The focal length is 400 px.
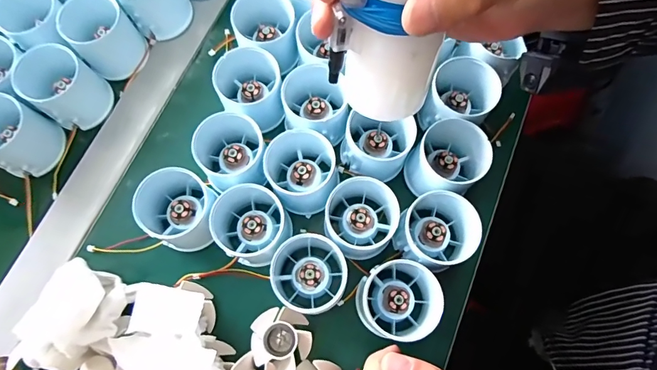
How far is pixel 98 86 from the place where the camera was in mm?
351

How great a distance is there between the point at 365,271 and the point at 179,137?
198mm

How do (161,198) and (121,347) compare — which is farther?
(161,198)

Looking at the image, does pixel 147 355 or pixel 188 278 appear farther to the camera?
pixel 188 278

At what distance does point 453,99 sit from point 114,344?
31.0 centimetres

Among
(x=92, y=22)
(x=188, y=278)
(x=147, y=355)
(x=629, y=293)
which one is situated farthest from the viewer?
(x=629, y=293)

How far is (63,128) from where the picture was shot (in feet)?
1.141

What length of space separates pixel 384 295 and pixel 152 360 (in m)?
0.163

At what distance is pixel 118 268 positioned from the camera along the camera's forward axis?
31.1 cm

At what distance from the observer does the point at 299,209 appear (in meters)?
0.326

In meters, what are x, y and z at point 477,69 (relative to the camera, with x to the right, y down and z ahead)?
(0.118, -0.091, 0.319)

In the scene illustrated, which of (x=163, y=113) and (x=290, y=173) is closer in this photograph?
(x=290, y=173)

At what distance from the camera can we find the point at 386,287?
0.295 meters

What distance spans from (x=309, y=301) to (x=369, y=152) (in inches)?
4.95

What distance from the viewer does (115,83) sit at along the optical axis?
368mm

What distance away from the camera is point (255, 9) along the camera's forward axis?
0.346 m

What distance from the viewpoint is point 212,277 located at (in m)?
0.314

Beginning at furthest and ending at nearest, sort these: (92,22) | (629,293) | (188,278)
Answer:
1. (629,293)
2. (92,22)
3. (188,278)

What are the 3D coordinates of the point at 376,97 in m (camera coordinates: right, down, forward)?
(0.029, -0.054, 0.248)

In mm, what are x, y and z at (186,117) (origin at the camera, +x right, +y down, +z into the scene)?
(-127, -60, 356)

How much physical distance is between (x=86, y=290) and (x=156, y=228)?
0.063m

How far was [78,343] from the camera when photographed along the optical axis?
259 millimetres

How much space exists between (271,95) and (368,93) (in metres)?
0.104
